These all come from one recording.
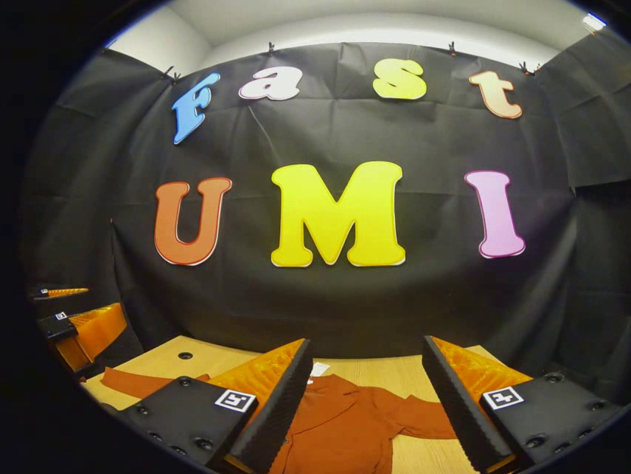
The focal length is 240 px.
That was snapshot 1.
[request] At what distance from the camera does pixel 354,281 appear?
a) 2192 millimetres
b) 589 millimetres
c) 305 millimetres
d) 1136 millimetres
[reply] b)
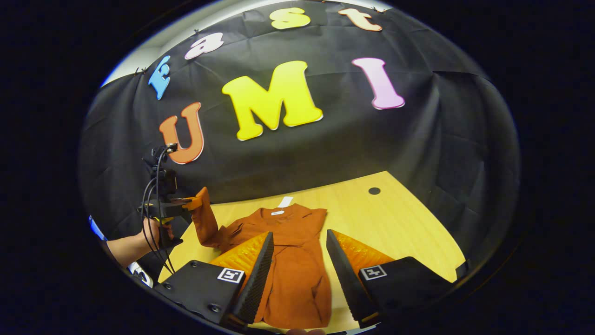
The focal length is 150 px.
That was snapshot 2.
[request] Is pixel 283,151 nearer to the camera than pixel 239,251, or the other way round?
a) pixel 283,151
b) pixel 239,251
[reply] b)
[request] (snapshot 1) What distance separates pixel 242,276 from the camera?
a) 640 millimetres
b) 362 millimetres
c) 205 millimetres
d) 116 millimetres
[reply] a)
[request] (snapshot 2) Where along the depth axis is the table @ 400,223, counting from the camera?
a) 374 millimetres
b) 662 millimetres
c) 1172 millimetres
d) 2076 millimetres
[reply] a)
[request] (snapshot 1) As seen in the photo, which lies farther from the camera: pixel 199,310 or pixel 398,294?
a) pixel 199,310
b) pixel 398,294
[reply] a)
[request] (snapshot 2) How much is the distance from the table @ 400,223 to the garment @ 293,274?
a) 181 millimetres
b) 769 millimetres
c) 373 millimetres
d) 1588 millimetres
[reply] c)
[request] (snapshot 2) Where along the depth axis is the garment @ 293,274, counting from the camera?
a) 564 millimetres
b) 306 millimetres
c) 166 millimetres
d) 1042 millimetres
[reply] b)
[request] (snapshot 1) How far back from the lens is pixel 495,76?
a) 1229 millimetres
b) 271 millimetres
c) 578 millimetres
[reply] c)
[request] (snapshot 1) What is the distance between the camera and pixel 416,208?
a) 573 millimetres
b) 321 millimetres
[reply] a)
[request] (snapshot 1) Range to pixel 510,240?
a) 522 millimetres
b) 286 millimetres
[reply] a)
